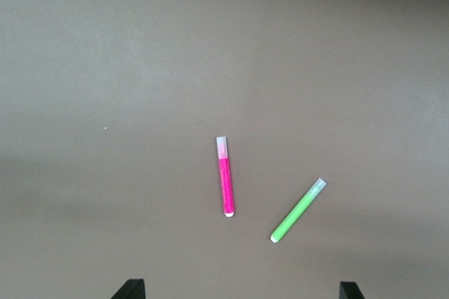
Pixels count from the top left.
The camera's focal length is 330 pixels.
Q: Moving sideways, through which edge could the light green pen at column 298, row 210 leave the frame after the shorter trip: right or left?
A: right
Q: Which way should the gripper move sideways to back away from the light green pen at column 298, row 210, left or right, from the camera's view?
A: left
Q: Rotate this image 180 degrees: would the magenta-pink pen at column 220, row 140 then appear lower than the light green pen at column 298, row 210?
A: yes
